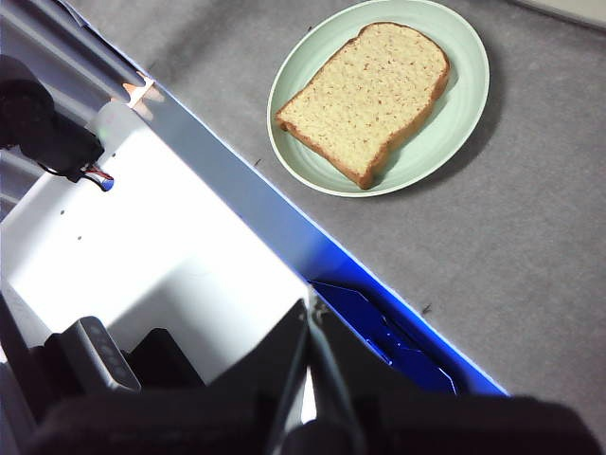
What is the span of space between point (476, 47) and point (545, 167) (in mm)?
116

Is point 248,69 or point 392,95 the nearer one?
point 392,95

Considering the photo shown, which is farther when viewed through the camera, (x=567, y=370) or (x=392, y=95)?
(x=392, y=95)

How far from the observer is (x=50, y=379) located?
0.287 metres

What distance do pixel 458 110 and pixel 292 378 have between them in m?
0.334

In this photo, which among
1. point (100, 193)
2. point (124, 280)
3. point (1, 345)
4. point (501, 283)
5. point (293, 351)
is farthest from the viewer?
point (100, 193)

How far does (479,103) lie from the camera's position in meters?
0.343

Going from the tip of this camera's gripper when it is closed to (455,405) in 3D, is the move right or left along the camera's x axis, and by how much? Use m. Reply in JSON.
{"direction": "right", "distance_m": 0.019}

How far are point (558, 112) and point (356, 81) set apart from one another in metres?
0.167

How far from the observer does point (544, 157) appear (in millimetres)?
332

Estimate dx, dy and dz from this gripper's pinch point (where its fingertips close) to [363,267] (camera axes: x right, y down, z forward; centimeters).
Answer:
(4.5, 1.0, 22.9)

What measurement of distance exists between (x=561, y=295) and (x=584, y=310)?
17 millimetres

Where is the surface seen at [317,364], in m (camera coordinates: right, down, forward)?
(0.002, 0.034, 0.106)

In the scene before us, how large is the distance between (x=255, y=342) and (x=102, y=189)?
267 millimetres

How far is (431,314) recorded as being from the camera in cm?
33.1

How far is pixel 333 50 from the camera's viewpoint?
1.398 feet

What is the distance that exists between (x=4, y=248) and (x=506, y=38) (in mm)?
604

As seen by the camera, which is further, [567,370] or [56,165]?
[56,165]

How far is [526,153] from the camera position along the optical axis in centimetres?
33.8

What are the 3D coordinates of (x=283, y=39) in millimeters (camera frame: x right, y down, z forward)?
(-30, -206, 472)

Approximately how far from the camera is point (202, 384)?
0.385m

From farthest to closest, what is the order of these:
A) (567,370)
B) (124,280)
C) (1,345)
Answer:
(124,280) → (567,370) → (1,345)

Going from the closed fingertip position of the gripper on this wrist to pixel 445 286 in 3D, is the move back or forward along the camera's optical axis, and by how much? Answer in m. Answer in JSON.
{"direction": "forward", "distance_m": 0.199}

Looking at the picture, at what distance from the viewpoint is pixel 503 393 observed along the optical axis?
11.84 inches

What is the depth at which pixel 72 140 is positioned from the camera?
0.471 metres

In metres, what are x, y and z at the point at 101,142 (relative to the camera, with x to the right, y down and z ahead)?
(-0.253, -0.101, 0.519)

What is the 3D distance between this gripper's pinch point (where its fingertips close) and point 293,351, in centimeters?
4.0
